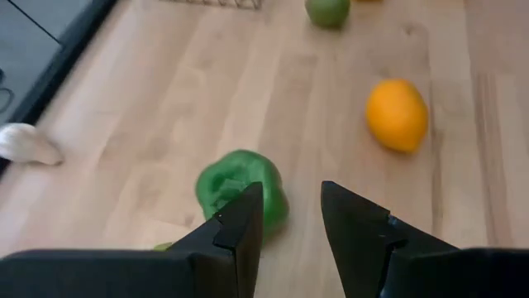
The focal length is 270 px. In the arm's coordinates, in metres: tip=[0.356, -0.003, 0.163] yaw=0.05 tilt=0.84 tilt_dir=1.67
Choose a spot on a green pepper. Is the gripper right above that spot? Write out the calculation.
Green pepper: at (243, 168)
Spot straight below the gripper: (288, 254)
Error right in the picture ≈ -0.034 m
Error up in the picture ≈ 0.057 m
Picture right, in the arm's axes = (cos(yaw), sin(yaw)) = (cos(0.05), sin(0.05)) = (0.999, 0.050)
Picture up, in the arm's axes = (-sin(yaw), cos(yaw)) = (-0.050, 0.999)
Move = error right × picture right + error up × picture up = -0.034 × (0.999, 0.050) + 0.057 × (-0.050, 0.999) = (-0.037, 0.055) m
New position = tip + move = (0.356, -0.003) + (-0.037, 0.055) = (0.319, 0.052) m
Distance to move = √((-0.037)² + 0.055²) = 0.066 m
Lined up (within 0.02 m)? 0.066 ≥ 0.02, so no
